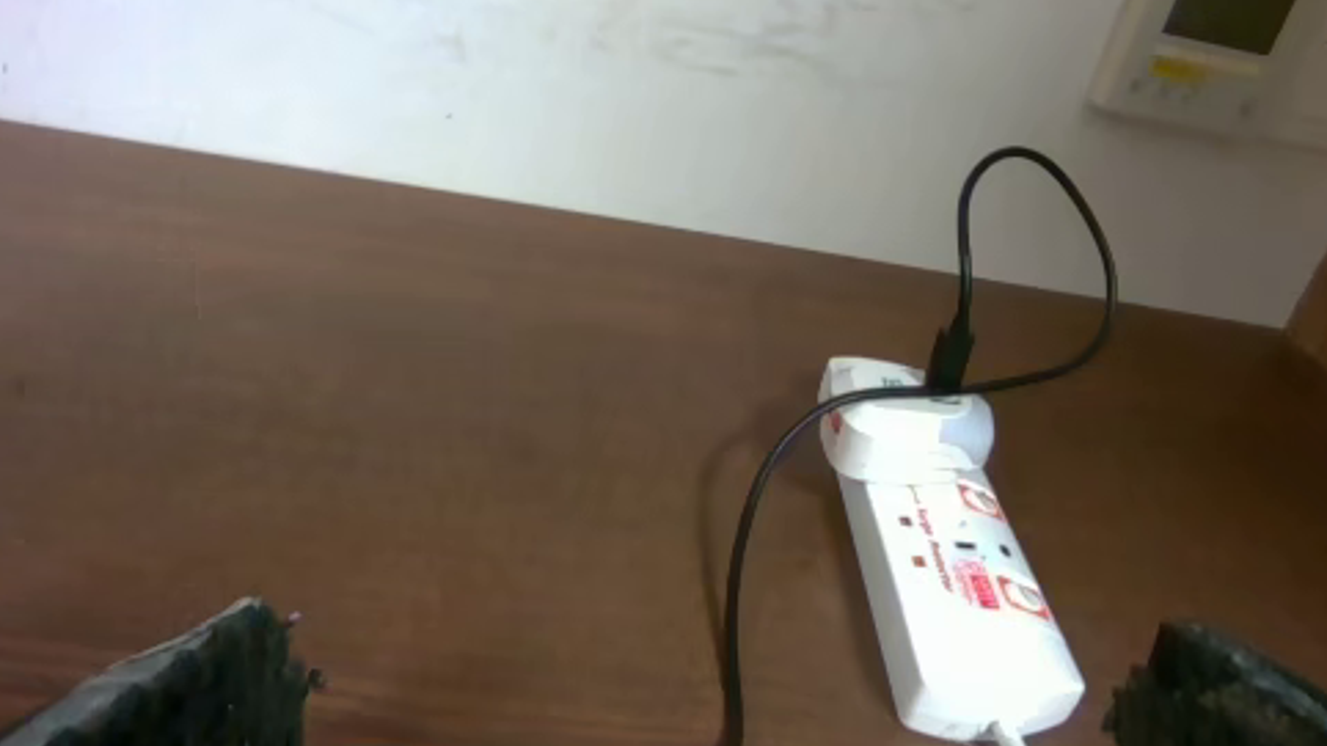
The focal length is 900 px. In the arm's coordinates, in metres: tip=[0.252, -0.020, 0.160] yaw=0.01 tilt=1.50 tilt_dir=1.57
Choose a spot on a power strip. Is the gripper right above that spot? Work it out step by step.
Power strip: pixel (978, 659)
Going straight down, the gripper lands: below the image
Offset right in the image ≈ 0.116 m
Offset up in the image ≈ 0.147 m
Image right, in the arm's axes = (cos(yaw), sin(yaw)) = (cos(0.01), sin(0.01)) = (1.000, 0.010)
Image up, in the arm's axes = (-sin(yaw), cos(yaw)) = (-0.010, 1.000)
Move = offset right × image right + offset up × image up = 0.116 × (1.000, 0.010) + 0.147 × (-0.010, 1.000) = (0.115, 0.148) m
Goal = tip + move = (0.252, -0.020) + (0.115, 0.148) = (0.367, 0.128) m
Distance to move = √(0.115² + 0.148²) = 0.187 m
Lined up (within 0.02 m)? 0.187 ≥ 0.02, so no
